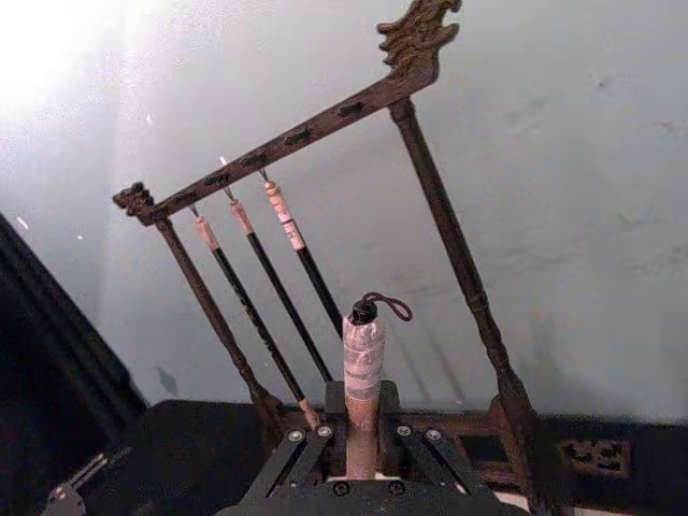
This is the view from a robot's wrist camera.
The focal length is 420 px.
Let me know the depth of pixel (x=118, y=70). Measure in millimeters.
about 493 millimeters

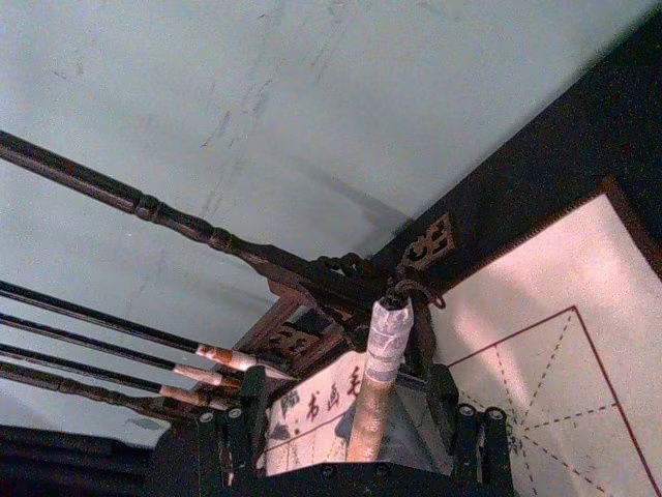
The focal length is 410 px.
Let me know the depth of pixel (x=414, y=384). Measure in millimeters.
about 231 millimeters

